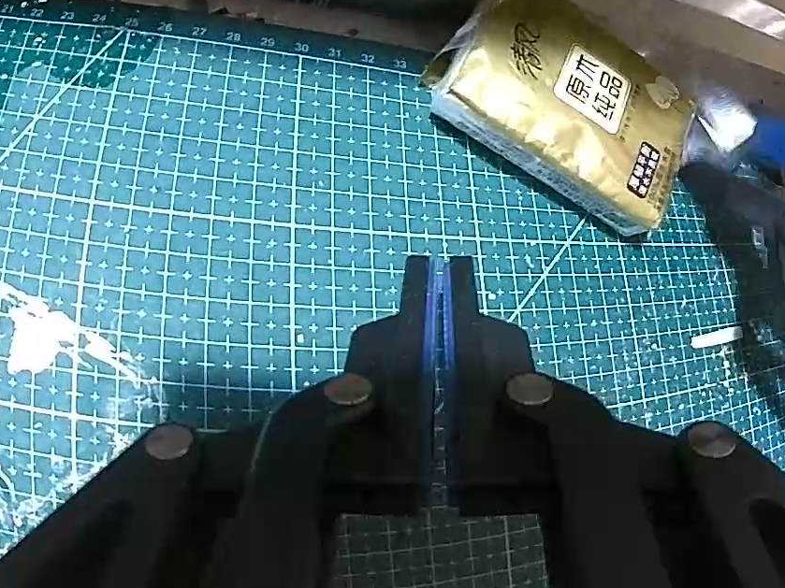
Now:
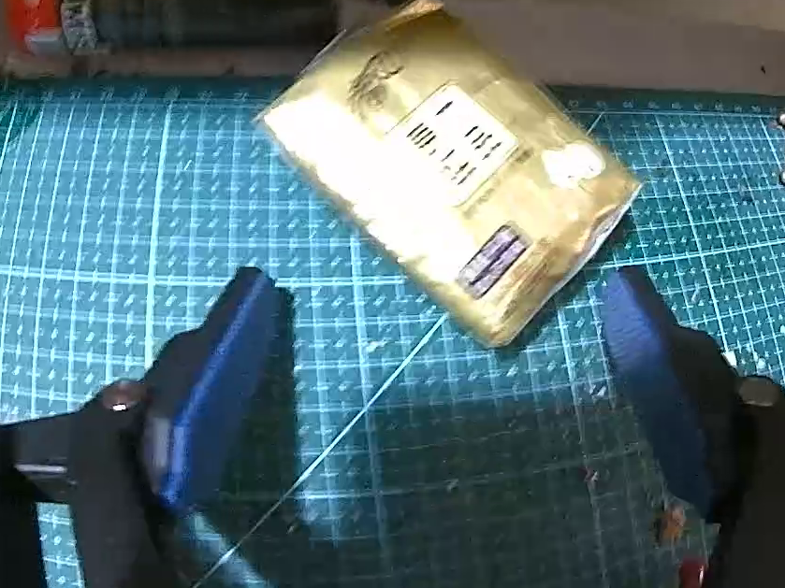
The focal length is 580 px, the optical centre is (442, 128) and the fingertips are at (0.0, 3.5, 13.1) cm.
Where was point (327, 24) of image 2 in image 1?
[457, 4]
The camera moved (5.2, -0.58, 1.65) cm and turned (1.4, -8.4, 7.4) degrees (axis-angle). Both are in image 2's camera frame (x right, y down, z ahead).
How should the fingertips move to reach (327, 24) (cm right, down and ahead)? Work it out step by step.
Same point in image 1: (457, 4)
Lens distortion: small
Without the rotation = (457, 4) rotated by (-1.4, 8.4, -7.4) degrees = (527, 11)
Disparity in x = 527 − 327 = 200 px
Pixels from centre = 527 − 442 = 85 px
Depth = (focal length × move right − pixels from centre × move ahead) / disparity = (580 × 5.2 − 85 × 1.65) / 200 = (3016 − 140.25) / 200 = 2875.75 / 200 = 14.4 cm
Right of the camera = (x − centre x) × depth / focal length = (327 − 442) × 14.4 / 580 = -2.9 cm
Down from the camera = (y − centre y) × depth / focal length = (24 − 128) × 14.4 / 580 = -2.6 cm
Offset = (right, down, depth) − fingertips = (-2.9, -2.6, 14.4) − (0.0, 3.5, 13.1) = (-2.9, -6.1, 1.3) cm
If I closed now, would that point be between the fingertips? no
